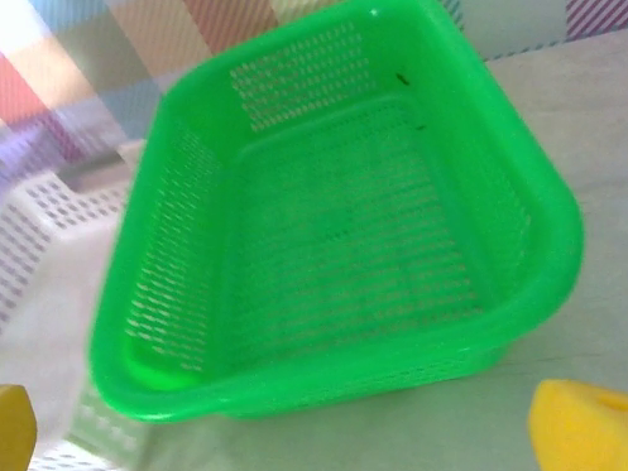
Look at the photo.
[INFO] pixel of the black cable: Can't see any black cable
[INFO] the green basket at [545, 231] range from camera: 9.0 in
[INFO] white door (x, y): No white door in view
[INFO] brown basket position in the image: No brown basket in this image
